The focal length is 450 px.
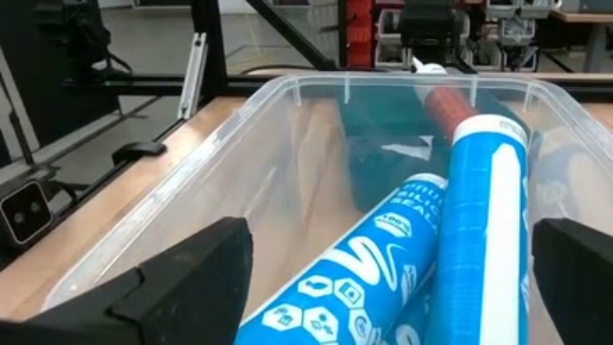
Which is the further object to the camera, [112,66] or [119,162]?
[112,66]

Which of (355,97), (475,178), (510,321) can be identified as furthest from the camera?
(355,97)

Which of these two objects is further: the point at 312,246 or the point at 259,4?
the point at 259,4

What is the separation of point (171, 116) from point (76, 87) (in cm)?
21.2

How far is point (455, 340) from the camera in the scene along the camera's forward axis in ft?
0.57

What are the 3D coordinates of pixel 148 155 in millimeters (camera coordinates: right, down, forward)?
(-193, -21, 579)

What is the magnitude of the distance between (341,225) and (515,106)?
6.81 inches

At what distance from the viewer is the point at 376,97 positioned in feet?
1.03

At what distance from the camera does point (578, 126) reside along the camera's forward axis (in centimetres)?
22.3

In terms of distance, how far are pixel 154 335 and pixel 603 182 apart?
20.3cm

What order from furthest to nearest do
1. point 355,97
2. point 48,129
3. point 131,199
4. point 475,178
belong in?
point 48,129, point 131,199, point 355,97, point 475,178

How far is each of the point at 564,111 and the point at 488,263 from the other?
0.11m

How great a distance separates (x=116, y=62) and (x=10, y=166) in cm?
220.5

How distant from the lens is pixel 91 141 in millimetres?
3060

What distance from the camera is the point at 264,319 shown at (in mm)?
164

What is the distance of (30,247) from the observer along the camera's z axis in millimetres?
414

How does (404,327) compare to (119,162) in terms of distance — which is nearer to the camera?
(404,327)

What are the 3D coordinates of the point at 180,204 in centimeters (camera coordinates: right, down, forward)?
(-5.1, 1.3, 19.2)

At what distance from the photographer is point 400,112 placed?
31.6 cm

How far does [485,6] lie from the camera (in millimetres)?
2007

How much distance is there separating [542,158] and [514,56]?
2083 millimetres

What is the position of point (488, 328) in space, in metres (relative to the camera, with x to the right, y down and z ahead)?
(0.071, 0.061, 0.174)

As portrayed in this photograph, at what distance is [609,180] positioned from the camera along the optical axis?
0.624 feet
